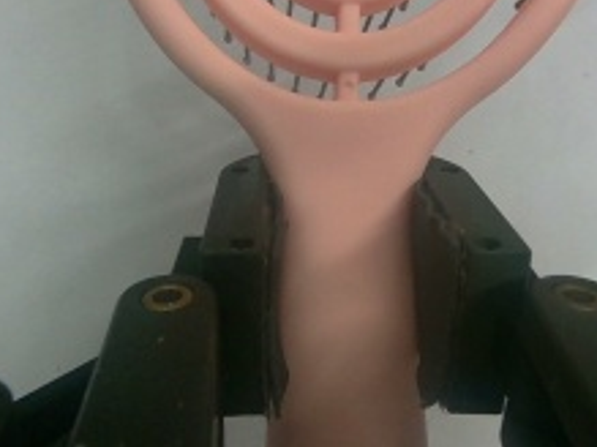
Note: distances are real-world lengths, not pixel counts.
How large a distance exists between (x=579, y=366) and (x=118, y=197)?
124mm

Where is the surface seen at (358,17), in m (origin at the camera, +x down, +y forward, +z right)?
(-0.027, 0.076, 0.008)

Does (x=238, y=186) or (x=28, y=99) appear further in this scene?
(x=28, y=99)

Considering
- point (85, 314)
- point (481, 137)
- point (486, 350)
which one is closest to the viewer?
point (486, 350)

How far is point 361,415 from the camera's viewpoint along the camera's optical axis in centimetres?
7.7

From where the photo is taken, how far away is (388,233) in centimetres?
7.9

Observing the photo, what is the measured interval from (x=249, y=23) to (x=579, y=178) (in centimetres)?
12.1

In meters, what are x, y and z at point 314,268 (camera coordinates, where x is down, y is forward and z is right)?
(0.006, 0.079, 0.002)

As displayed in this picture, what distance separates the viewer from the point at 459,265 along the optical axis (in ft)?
0.22

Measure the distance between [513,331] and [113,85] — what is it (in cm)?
13.4

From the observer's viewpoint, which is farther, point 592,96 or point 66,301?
point 592,96

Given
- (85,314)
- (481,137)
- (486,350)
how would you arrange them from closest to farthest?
(486,350)
(85,314)
(481,137)

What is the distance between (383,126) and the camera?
3.11 inches

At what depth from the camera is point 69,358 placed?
0.457 feet

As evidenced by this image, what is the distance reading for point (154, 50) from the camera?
0.555ft

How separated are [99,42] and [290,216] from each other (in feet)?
0.39

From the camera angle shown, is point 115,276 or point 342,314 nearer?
point 342,314

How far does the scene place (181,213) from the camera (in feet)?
0.50

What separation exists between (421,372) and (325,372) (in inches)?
0.48

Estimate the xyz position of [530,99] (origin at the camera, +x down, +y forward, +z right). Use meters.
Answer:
(-0.036, 0.169, 0.066)

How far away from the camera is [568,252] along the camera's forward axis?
154mm

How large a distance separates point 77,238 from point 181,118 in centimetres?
4.2

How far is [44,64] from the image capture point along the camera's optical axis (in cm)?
16.6
